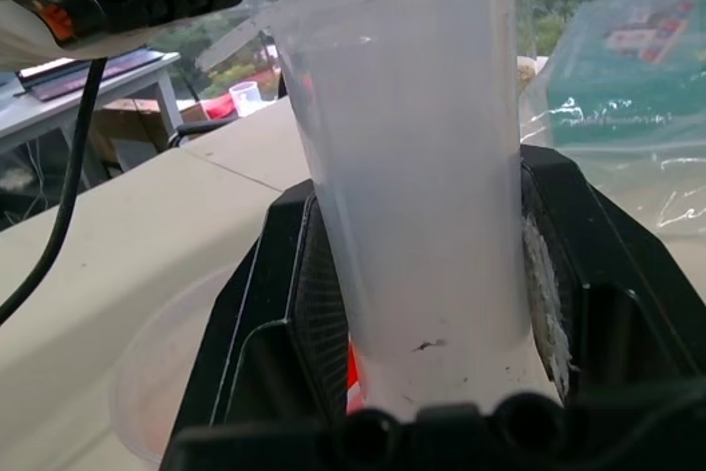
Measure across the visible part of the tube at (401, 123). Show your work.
Real size ~ 3.2 cm
Opposite edges: (299, 134), (516, 112)
Size in pixels = sqrt((516 - 299)**2 + (134 - 112)**2) = 218 px
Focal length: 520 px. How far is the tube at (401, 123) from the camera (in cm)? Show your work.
Depth = focal length * real size / size in pixels = 520 * 3.2 / 218 = 7.6 cm
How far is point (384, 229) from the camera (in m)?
0.08
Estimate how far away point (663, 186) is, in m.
0.32
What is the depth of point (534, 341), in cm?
8.6
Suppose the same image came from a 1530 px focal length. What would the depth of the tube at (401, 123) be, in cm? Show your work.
Depth = focal length * real size / size in pixels = 1530 * 3.2 / 218 = 22.5 cm
